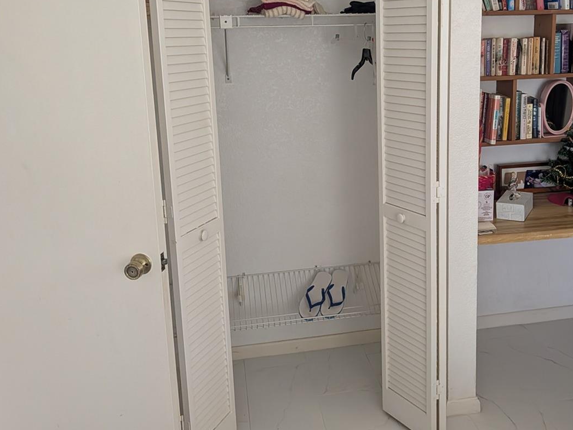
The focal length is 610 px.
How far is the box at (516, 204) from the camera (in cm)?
283.6
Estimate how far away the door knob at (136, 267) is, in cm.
179.2
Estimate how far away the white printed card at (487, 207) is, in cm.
277.3
